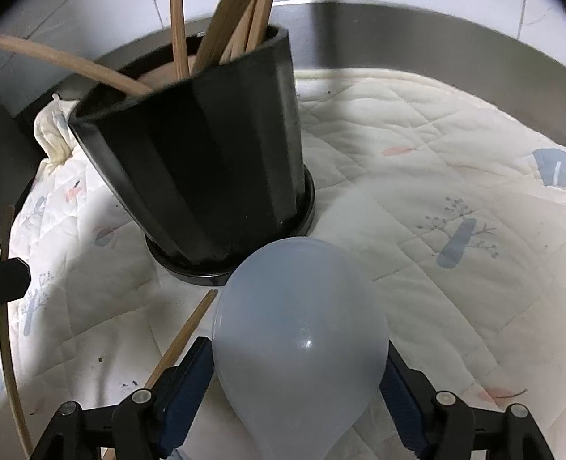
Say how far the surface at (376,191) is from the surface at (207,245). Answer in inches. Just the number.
4.5

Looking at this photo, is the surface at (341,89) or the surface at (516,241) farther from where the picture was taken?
surface at (341,89)

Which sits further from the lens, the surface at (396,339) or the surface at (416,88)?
surface at (416,88)

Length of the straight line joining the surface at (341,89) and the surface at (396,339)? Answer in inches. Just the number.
7.4

